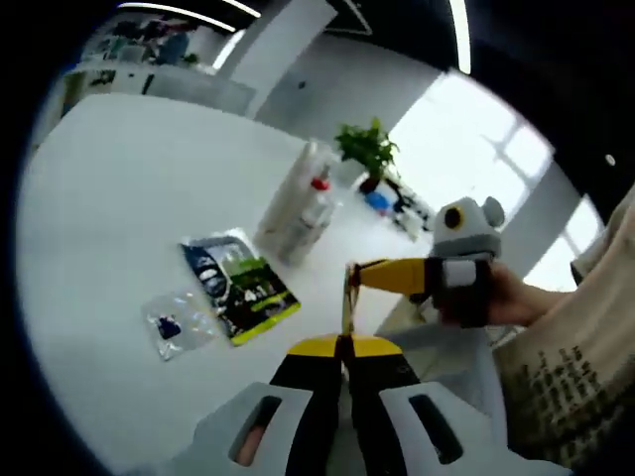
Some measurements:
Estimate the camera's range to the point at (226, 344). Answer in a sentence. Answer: Its depth is about 17.7 cm.
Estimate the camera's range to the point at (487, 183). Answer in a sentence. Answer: Its depth is about 188.4 cm.
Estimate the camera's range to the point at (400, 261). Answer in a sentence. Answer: Its depth is about 14.5 cm.
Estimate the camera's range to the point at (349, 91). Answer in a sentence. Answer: Its depth is about 228.8 cm.
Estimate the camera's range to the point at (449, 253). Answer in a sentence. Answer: Its depth is about 21.1 cm.
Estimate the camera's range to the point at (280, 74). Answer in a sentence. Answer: Its depth is about 199.2 cm.
